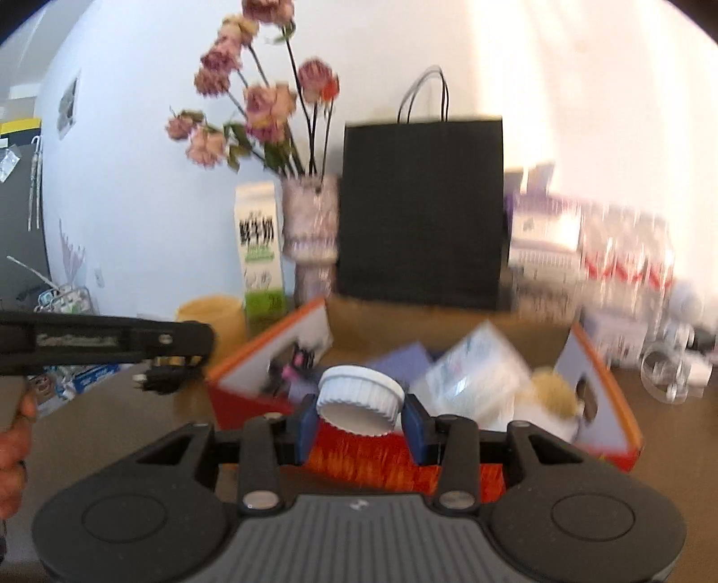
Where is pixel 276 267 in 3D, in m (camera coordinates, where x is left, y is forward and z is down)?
(0.146, 0.563, -0.097)

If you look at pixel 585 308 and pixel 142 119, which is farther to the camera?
pixel 142 119

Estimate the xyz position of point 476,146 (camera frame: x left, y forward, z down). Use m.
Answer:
(-0.159, 0.394, -0.244)

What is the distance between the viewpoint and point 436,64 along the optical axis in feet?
1.49

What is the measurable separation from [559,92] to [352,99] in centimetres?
38.6

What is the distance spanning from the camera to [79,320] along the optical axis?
156 mm

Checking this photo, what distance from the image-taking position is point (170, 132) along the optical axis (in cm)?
50.2

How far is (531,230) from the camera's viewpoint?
0.38 metres

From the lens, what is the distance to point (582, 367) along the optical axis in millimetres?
292

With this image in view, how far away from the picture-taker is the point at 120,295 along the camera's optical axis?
115.8cm

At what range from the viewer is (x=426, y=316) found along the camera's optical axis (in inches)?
15.65

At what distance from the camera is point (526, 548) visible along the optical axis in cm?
4.0

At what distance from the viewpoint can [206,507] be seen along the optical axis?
0.05 meters

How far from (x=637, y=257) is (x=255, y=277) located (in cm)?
65.5

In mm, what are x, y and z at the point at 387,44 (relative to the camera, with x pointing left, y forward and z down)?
(-51, 469, -534)

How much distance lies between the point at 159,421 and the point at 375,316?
290mm

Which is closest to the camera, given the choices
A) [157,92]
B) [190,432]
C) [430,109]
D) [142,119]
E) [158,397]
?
[190,432]

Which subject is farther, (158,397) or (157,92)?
(157,92)

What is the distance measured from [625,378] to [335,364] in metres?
0.40

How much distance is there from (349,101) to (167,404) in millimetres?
600

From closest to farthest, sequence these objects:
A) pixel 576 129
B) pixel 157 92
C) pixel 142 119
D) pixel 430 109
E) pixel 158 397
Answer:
1. pixel 158 397
2. pixel 576 129
3. pixel 430 109
4. pixel 157 92
5. pixel 142 119

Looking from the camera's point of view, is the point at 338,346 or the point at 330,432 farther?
the point at 338,346

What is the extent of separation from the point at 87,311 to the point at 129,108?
103.4cm
